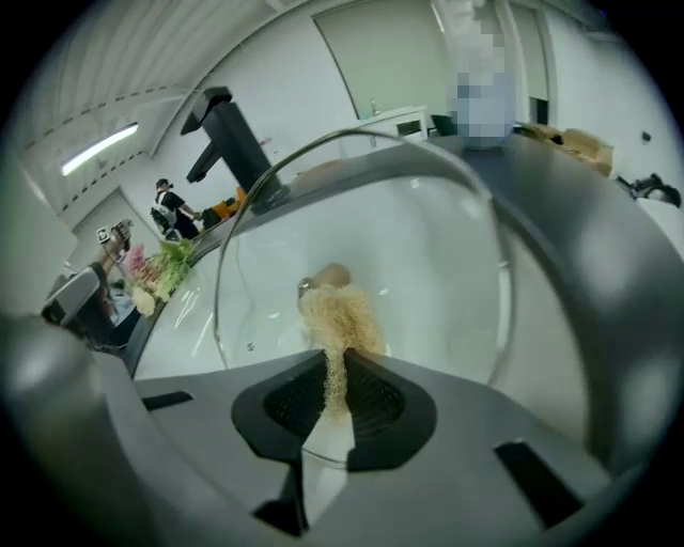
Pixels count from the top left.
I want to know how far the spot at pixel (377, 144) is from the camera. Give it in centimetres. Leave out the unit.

159.1

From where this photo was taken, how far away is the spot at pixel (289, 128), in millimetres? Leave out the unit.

1829

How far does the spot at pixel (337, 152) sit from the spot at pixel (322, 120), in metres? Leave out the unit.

0.513

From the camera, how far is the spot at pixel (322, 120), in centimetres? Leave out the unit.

174.7

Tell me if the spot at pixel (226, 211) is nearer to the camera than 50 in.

No.

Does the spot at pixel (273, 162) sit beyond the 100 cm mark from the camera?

Yes.

